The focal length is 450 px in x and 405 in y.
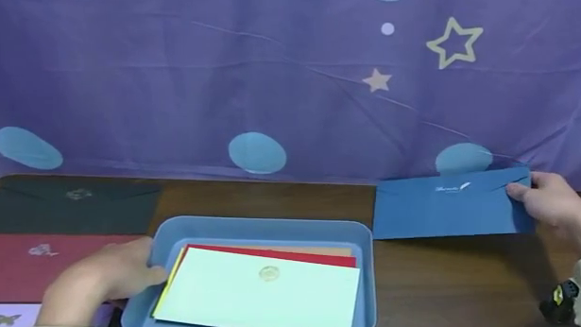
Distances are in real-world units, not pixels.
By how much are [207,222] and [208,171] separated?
145 mm

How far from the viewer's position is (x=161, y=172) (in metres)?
0.730

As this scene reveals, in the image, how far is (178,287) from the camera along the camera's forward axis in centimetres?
54.5

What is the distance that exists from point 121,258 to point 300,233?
21.8cm

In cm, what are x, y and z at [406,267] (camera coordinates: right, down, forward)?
(15.5, 15.6, 58.3)

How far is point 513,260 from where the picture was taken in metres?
0.580

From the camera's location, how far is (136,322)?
506 millimetres

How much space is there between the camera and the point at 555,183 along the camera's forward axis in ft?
1.688

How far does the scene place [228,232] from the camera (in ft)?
1.954

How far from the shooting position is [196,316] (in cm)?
51.0

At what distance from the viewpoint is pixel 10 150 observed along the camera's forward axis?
705mm

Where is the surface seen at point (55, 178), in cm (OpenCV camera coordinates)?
(-34.6, 2.8, 74.4)

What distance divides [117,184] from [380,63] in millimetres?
438

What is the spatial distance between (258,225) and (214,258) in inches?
2.82

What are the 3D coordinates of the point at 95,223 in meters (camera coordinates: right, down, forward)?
(-0.264, 0.095, 0.666)

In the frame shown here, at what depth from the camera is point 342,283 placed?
0.541 metres

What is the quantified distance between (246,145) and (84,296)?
1.047 feet

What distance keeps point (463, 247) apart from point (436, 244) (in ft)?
0.130
